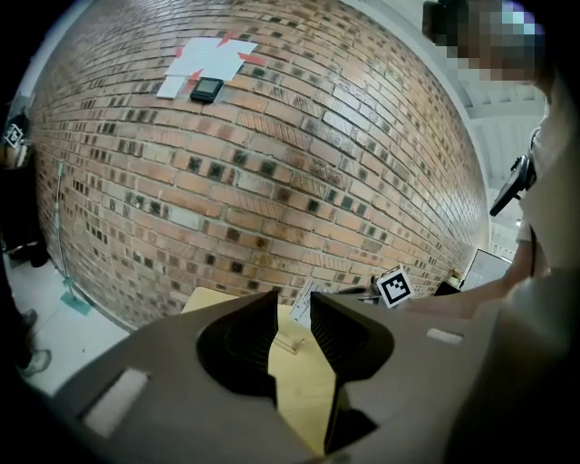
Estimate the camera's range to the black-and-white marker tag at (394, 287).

0.234m

